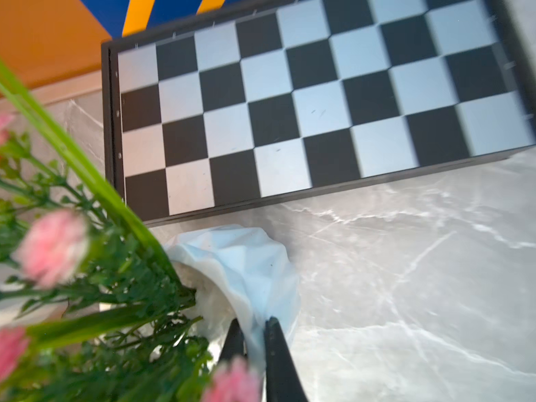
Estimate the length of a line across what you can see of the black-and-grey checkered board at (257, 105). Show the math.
Physical size ~ 28.9 cm
Edges: (122, 133), (504, 55)
Apparent size = sqrt((504 - 122)**2 + (133 - 55)**2) = 390 px
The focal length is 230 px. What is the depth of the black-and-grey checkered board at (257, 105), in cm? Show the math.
Distance = focal length * physical size / apparent size = 230 * 28.9 / 390 = 17.0 cm
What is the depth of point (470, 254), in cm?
17.7
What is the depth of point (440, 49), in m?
0.166
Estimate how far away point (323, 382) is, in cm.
17.7
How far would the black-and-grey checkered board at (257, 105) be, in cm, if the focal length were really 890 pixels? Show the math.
Distance = focal length * physical size / apparent size = 890 * 28.9 / 390 = 66.0 cm
